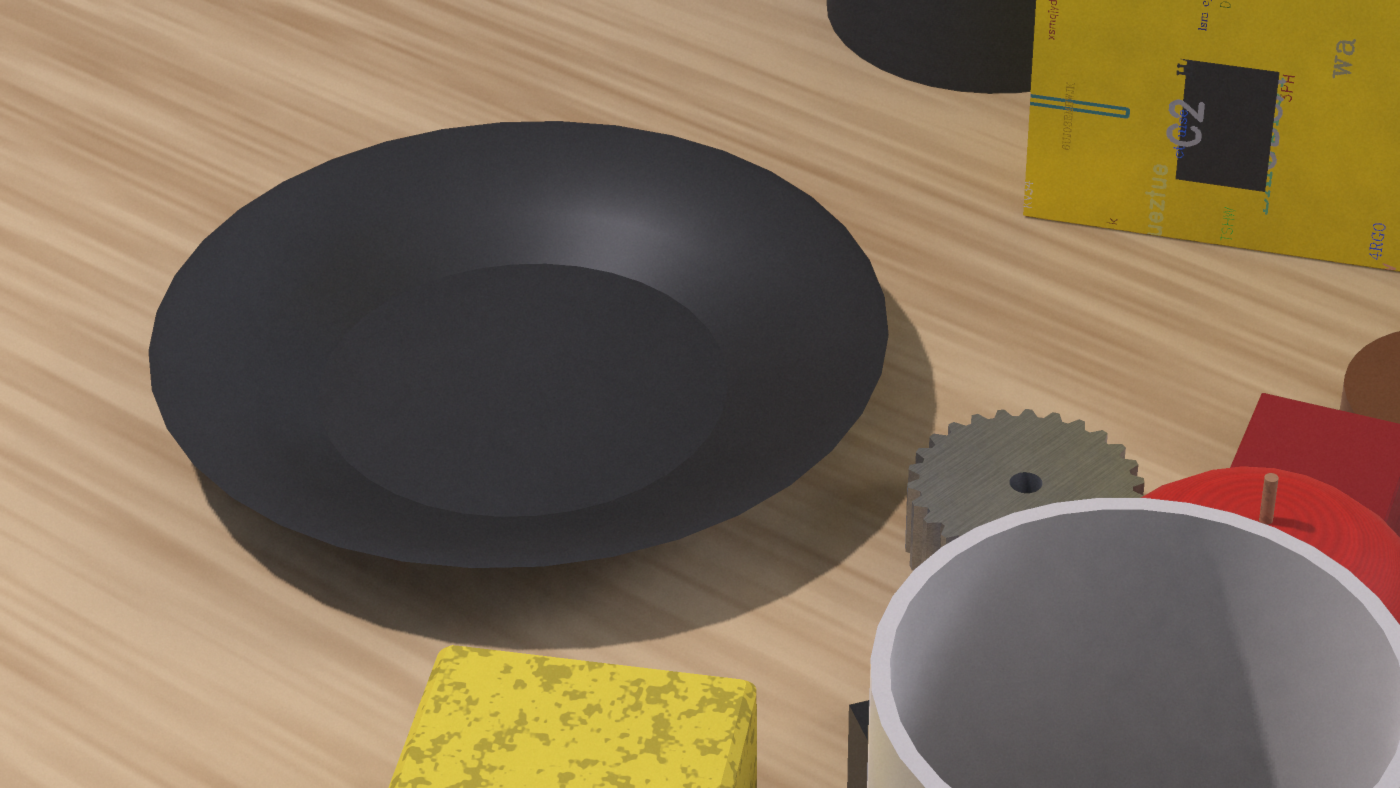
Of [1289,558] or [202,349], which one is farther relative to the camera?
[202,349]

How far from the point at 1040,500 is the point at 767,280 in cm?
10.4

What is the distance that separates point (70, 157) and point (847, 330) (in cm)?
21.9

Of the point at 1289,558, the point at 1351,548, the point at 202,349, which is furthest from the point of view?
the point at 202,349

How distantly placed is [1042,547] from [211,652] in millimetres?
206

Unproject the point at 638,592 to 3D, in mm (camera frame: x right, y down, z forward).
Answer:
(-13, 42, 646)

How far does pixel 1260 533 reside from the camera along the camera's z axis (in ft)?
1.63

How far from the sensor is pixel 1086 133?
2.400ft

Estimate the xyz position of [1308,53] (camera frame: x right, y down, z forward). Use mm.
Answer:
(140, -78, 702)

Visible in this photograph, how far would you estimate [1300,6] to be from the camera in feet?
2.28

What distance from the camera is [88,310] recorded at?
727mm

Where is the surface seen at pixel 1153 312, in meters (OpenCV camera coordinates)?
(0.107, -0.019, 0.720)

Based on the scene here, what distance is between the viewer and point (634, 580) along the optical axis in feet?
2.13

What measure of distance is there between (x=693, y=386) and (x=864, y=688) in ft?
0.33

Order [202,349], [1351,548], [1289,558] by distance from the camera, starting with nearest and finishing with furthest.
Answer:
[1289,558] < [1351,548] < [202,349]

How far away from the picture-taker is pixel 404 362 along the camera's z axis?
70.3 cm

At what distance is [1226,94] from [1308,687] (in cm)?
24.2

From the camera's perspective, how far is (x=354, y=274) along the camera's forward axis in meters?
0.72

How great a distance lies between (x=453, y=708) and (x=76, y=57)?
31.4cm

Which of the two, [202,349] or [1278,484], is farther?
[202,349]

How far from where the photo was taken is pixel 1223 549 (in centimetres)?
50.1

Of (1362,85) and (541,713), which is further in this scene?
(1362,85)

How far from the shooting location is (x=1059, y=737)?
53.3cm
